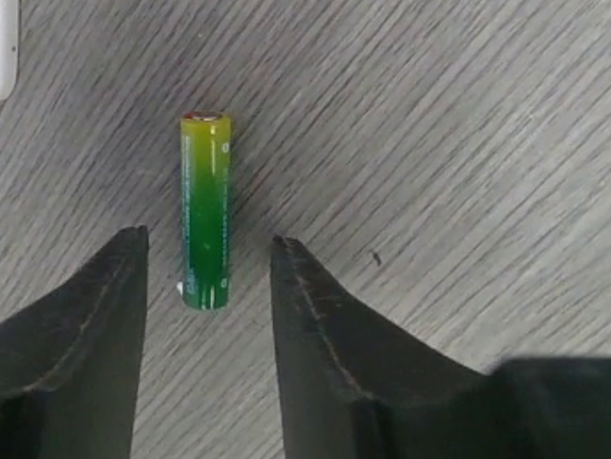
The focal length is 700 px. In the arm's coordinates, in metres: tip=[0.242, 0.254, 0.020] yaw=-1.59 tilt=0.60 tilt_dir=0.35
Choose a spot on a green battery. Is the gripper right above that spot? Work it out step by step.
Green battery: at (208, 132)
Where the gripper would land: (207, 255)
Gap right in the image ≈ 0.000 m
Gap up in the image ≈ 0.027 m
Image right, in the arm's axes = (cos(yaw), sin(yaw)) = (cos(-1.59), sin(-1.59)) = (-0.019, -1.000)
Image up, in the arm's axes = (-sin(yaw), cos(yaw)) = (1.000, -0.019)
Move = gap right * image right + gap up * image up = 0.000 * (-0.019, -1.000) + 0.027 * (1.000, -0.019) = (0.027, -0.001) m
Target = tip + move = (0.242, 0.254) + (0.027, -0.001) = (0.269, 0.253) m
Distance to move = sqrt(0.027^2 + (-0.001)^2) = 0.027 m
Lined up (within 0.02 m)? 0.027 >= 0.02, so no
